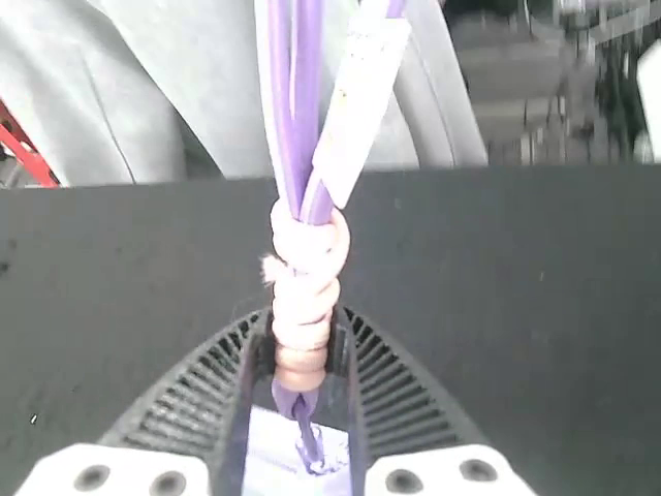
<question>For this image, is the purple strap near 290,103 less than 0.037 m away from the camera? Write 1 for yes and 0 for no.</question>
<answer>0</answer>
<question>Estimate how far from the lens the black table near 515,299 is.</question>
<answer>0.332 m</answer>
